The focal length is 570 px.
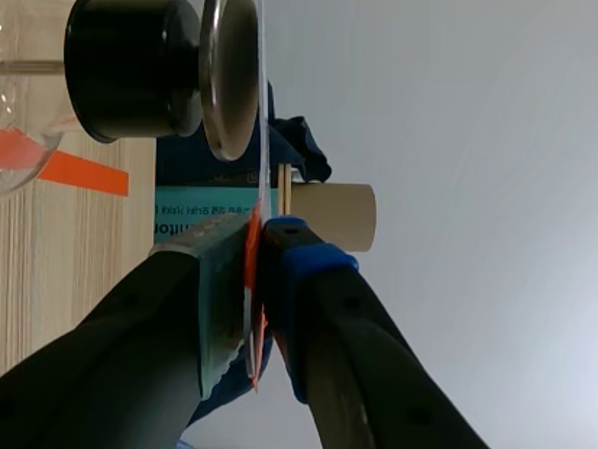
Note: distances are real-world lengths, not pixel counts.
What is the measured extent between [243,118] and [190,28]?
0.027 meters

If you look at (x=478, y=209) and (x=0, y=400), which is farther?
(x=478, y=209)

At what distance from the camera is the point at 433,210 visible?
1.239m

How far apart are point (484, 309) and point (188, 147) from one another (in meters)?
1.068

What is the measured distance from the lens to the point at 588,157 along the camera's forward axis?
3.680 feet

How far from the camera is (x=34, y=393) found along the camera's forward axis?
6.7cm

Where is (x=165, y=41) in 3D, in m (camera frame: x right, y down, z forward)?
(-0.032, -0.044, 0.136)

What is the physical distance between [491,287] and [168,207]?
99.8cm

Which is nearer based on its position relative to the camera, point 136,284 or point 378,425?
point 378,425

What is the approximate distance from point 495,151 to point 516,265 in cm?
32.0

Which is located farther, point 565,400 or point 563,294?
point 565,400

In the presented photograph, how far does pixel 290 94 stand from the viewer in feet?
3.648

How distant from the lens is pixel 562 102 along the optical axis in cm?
106.4

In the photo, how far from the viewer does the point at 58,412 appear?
6.5cm

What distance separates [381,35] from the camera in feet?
3.375

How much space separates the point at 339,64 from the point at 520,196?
0.479 meters

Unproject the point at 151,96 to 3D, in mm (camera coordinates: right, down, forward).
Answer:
(-36, -31, 139)

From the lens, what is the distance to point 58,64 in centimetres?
14.0

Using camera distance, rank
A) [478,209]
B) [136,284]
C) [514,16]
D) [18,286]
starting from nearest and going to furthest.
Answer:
[136,284]
[18,286]
[514,16]
[478,209]

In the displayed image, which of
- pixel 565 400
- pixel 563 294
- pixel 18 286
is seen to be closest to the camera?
pixel 18 286

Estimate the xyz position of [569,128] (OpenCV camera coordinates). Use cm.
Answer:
(53.0, -18.9, 109.1)

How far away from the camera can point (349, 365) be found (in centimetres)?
7.6

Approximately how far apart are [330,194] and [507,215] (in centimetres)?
72.0
